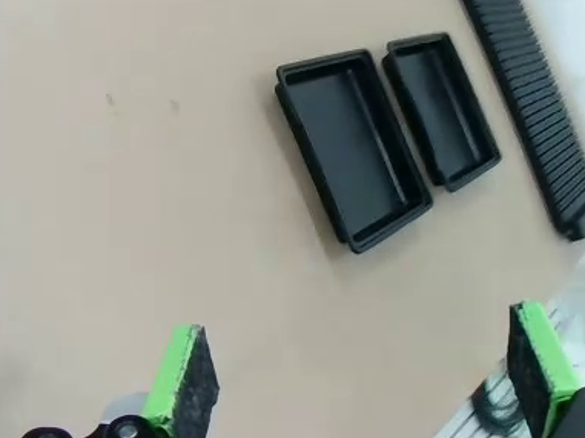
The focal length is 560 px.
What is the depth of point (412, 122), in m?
0.627
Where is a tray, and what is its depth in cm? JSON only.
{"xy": [333, 99], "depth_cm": 57.2}
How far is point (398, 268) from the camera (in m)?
0.572
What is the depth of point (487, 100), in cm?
79.2
